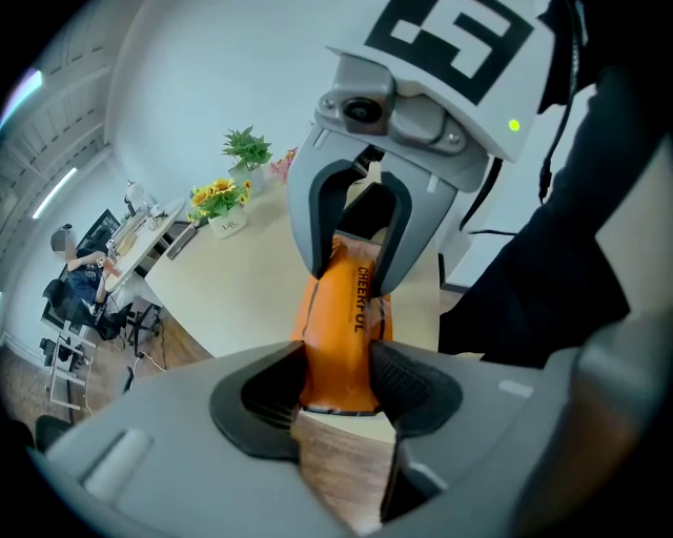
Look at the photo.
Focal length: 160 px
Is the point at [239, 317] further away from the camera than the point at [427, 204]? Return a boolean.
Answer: True
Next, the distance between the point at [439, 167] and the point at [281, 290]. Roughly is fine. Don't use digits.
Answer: Thirty-two centimetres.
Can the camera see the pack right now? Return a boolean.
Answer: True
